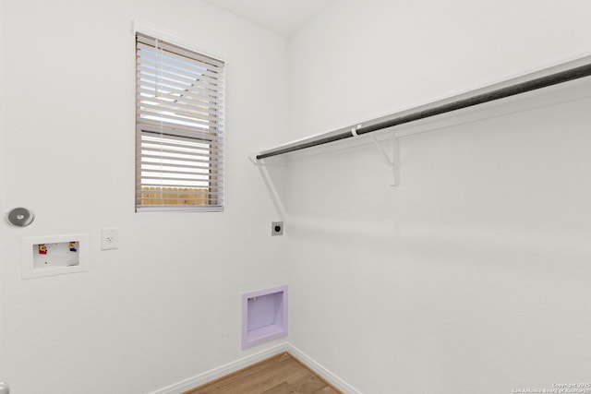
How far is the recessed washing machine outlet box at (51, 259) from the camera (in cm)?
138.0
